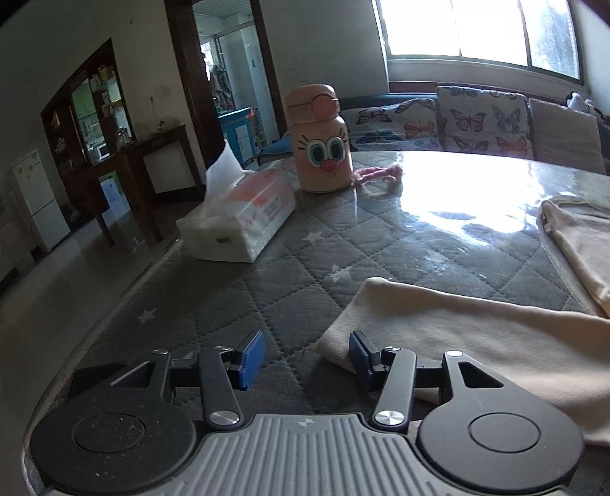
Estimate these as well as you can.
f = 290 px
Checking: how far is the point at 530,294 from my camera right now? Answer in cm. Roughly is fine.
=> The camera is 18 cm from the point at 530,294.
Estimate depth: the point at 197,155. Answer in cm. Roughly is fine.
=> Estimated at 236 cm.
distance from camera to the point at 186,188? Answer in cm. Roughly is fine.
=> Around 261 cm.
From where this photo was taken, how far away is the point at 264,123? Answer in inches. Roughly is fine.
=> The camera is 141 in from the point at 264,123.
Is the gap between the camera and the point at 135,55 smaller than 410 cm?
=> yes
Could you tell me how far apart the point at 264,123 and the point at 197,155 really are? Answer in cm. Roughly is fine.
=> Around 162 cm.
